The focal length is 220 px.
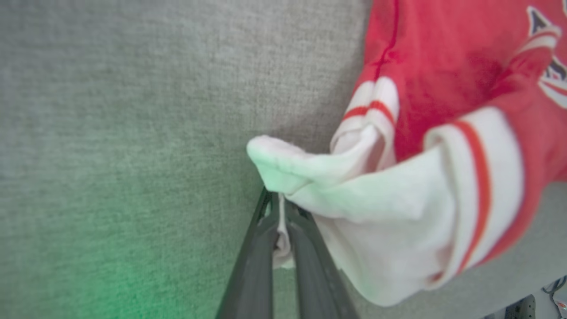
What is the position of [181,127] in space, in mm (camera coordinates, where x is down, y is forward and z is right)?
(-9, 76, -35)

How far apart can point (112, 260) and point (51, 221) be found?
0.077ft

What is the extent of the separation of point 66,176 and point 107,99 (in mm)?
29

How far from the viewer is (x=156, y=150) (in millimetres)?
76

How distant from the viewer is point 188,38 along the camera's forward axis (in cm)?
6.8

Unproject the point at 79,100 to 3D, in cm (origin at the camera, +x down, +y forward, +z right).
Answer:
(-1.7, 6.5, -6.3)

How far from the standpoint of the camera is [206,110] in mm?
77

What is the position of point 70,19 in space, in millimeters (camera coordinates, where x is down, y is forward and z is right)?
(-41, 61, -64)

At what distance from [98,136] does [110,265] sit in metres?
0.047

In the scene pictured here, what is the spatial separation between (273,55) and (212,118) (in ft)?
0.105

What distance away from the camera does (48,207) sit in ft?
0.221

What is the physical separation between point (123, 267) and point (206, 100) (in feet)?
0.227

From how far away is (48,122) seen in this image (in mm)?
64

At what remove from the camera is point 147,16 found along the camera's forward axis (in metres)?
0.065

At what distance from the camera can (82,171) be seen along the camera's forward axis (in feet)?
0.227

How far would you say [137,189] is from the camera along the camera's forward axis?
7.6cm

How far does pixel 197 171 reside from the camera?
83mm

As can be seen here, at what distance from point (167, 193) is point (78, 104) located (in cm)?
3.9
